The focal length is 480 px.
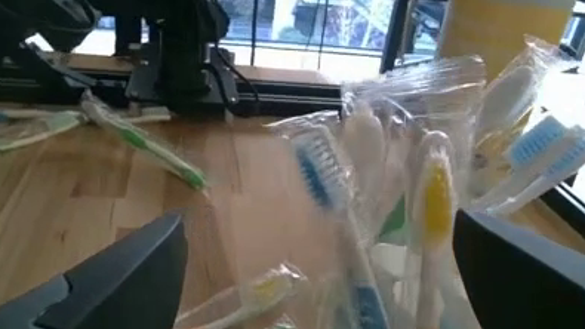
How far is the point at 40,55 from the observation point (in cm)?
50.9

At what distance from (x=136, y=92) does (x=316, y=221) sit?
263 millimetres

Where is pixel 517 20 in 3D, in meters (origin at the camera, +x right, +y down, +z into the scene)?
(0.191, -0.123, 0.406)

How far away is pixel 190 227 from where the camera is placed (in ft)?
1.245

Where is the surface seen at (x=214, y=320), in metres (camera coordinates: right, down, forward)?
(-0.049, 0.097, 0.302)

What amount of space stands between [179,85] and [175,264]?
47.4cm

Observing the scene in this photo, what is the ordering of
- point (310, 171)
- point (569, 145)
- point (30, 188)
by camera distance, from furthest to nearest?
1. point (30, 188)
2. point (569, 145)
3. point (310, 171)

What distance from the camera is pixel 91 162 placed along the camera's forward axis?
0.440 meters

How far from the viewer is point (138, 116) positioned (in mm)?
521

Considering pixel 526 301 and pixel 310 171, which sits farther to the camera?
pixel 310 171

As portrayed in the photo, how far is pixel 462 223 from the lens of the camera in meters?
0.105

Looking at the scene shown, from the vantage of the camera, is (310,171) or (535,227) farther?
(535,227)

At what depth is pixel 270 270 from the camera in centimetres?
35.1

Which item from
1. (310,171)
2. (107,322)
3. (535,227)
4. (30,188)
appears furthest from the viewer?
(535,227)

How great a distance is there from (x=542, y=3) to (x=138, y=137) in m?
0.383

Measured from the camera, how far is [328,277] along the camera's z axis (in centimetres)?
35.1

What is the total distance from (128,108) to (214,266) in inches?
10.38

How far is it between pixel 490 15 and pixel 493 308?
0.381 metres

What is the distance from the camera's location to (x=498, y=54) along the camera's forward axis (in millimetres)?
421

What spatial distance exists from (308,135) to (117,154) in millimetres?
333

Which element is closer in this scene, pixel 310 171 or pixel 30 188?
pixel 310 171

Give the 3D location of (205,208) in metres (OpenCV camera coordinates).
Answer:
(-0.073, 0.036, 0.403)

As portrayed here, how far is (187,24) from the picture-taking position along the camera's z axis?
0.511 metres
